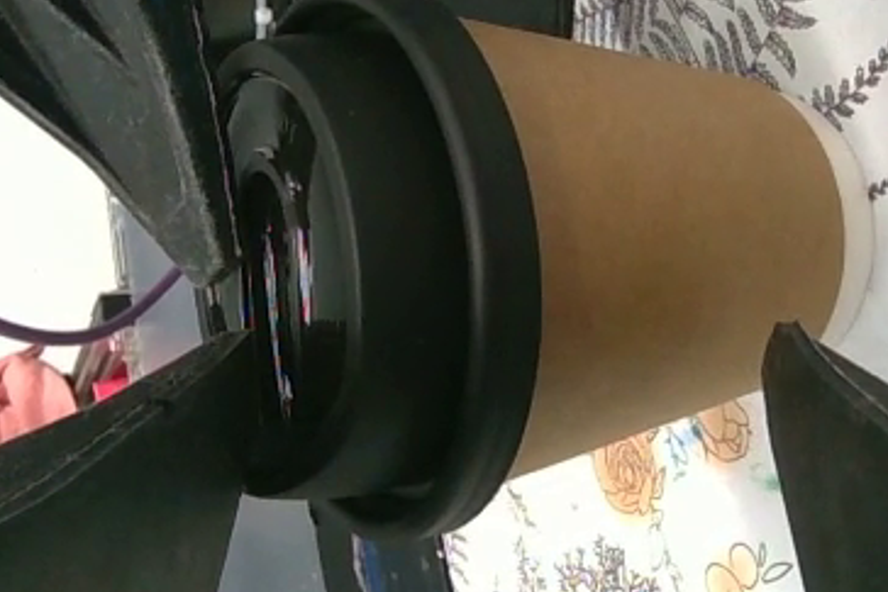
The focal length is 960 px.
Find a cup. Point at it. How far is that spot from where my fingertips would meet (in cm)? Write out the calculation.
Where the fingertips would meet: at (514, 353), depth ≈ 14.9 cm
Cup: at (530, 249), depth ≈ 12.0 cm
Ahead = object depth − fingertip depth = 12.0 − 14.9 = -2.9 cm
Right of the fingertips ≈ 0.2 cm
Down from the fingertips ≈ -1.7 cm
Distance = √(ahead² + right² + down²) = √((-2.9)² + 0.2² + (-1.7)²) = 3.4 cm
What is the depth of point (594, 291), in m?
0.131
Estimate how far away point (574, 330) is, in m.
0.130
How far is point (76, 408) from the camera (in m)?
0.996
